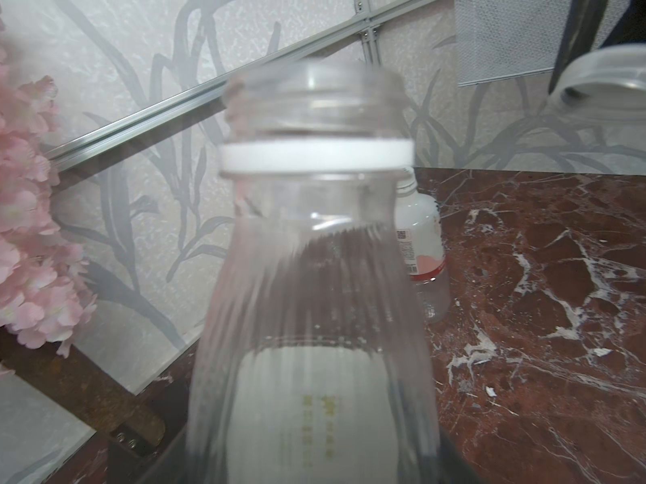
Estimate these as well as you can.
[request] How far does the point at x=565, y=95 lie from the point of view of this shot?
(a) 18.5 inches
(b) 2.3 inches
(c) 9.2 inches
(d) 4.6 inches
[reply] (d) 4.6 inches
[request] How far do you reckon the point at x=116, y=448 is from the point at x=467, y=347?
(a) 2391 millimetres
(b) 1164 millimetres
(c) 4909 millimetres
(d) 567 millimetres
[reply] (d) 567 millimetres
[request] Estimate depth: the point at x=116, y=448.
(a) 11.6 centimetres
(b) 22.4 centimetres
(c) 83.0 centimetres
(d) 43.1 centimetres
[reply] (d) 43.1 centimetres
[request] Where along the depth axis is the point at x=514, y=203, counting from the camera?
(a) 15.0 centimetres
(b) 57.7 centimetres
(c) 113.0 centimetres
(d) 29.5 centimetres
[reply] (b) 57.7 centimetres
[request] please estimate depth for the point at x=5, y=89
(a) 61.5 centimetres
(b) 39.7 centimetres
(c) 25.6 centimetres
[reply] (c) 25.6 centimetres
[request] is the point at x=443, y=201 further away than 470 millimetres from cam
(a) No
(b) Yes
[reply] (b) Yes
